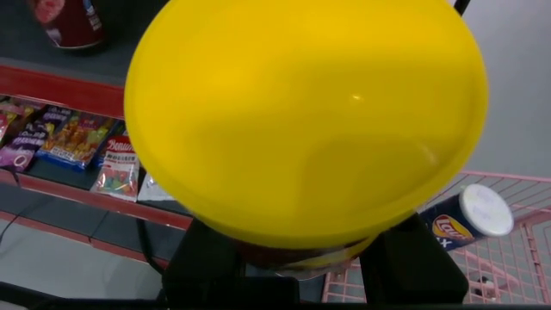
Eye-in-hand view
- Where along the depth axis is the surface at (65, 58), counting from the camera?
- Looks like 0.352 metres.
- Where along the depth axis is the surface at (46, 87), counting from the camera?
- Looks like 0.348 metres.
- Where along the depth axis is the surface at (104, 33), counting from the camera?
- Looks like 0.346 metres.
- Where along the depth axis is the surface at (71, 131), counting from the camera?
- Looks like 0.790 metres.
- Where along the depth axis is the surface at (97, 257), counting from the camera?
- Looks like 1.107 metres.
- Where along the depth axis is the surface at (124, 23), counting from the camera?
- Looks like 0.380 metres.
- What's the length of the vector from the surface at (124, 23) to the surface at (46, 87)?
- Roughly 0.127 metres in a straight line.
- Tell me the distance from the viewpoint to the surface at (50, 65).
- Its depth is about 0.343 metres.
